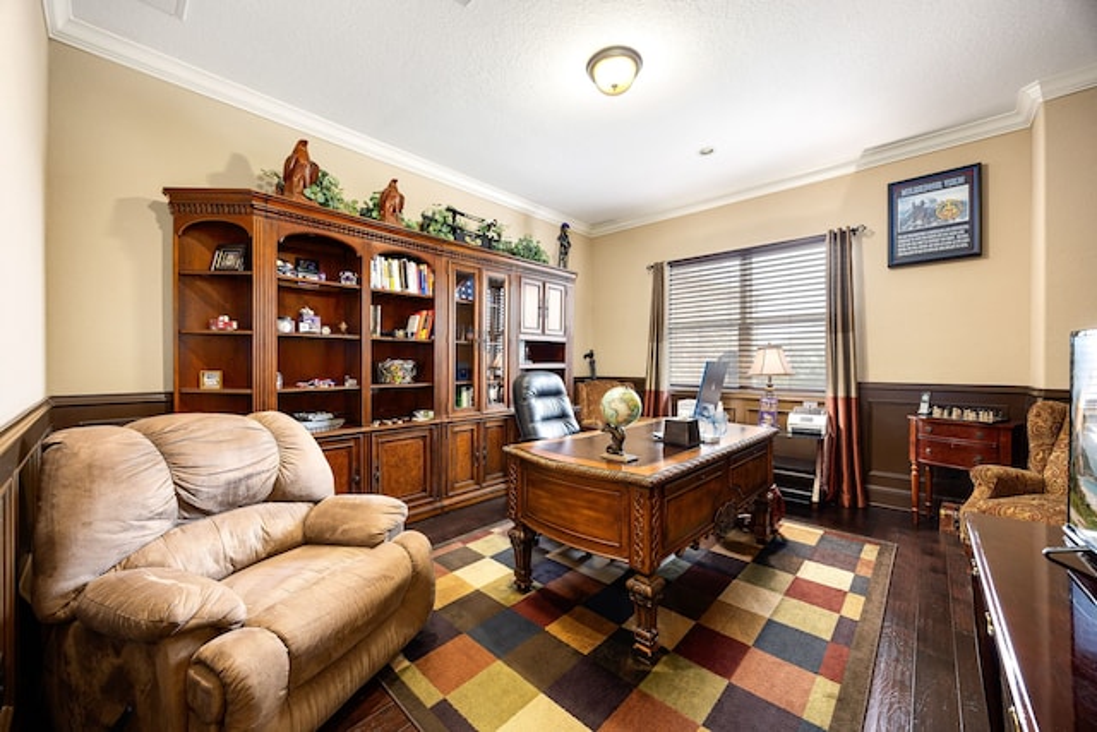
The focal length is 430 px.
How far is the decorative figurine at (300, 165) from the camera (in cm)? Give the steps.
Endpoints: (306, 139), (296, 199)
Physical size ≈ 39.0 cm
Size in pixels = √((306 − 296)² + (199 − 139)²) = 61 px
Distance = focal length × physical size / size in pixels = 430 × 39.0 / 61 = 274.9 cm
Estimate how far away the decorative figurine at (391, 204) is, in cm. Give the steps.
Endpoints: (395, 178), (389, 223)
Physical size ≈ 34.2 cm
Size in pixels = √((395 − 389)² + (223 − 178)²) = 45 px
Distance = focal length × physical size / size in pixels = 430 × 34.2 / 45 = 326.8 cm
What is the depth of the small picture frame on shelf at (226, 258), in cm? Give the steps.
Endpoints: (211, 258), (248, 258)
Physical size ≈ 22.2 cm
Size in pixels = 248 − 211 = 37 px
Distance = focal length × physical size / size in pixels = 430 × 22.2 / 37 = 258.0 cm
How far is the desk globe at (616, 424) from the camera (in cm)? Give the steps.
Endpoints: (621, 385), (621, 462)
Physical size ≈ 35.4 cm
Size in pixels = 462 − 385 = 77 px
Distance = focal length × physical size / size in pixels = 430 × 35.4 / 77 = 197.7 cm
